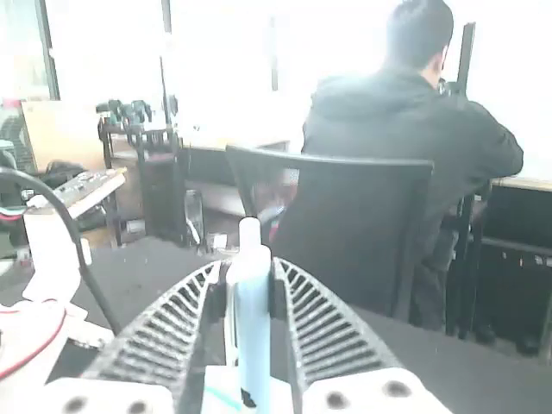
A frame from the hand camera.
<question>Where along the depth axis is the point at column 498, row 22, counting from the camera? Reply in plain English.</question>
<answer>Close to 1.61 m.</answer>
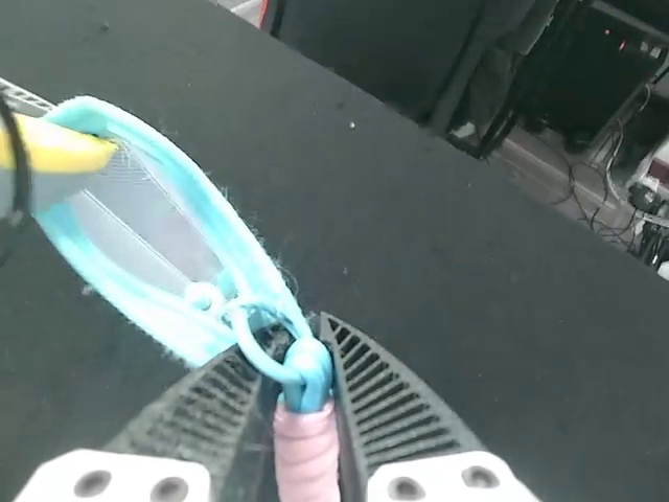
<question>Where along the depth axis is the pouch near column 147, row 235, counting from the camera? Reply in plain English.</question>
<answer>Close to 0.14 m.</answer>
